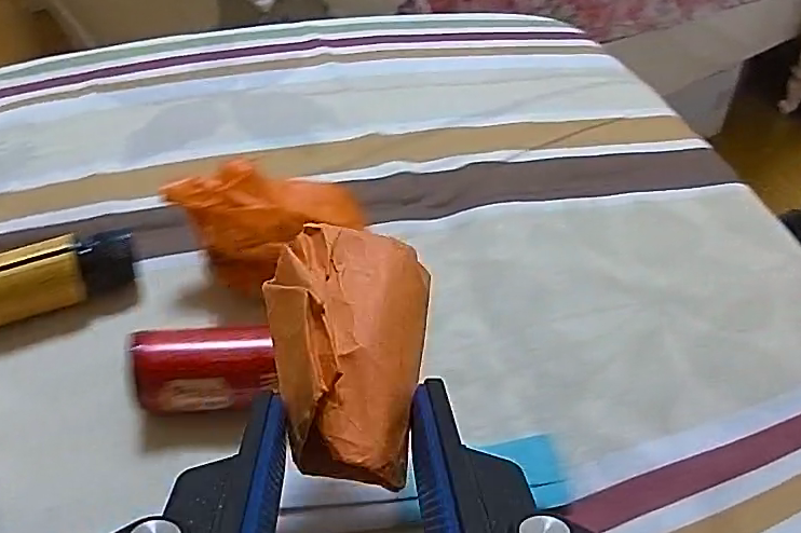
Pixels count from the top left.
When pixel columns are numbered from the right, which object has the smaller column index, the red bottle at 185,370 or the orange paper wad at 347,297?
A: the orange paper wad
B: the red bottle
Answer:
A: the orange paper wad
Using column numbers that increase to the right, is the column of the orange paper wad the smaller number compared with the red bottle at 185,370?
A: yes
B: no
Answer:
B: no
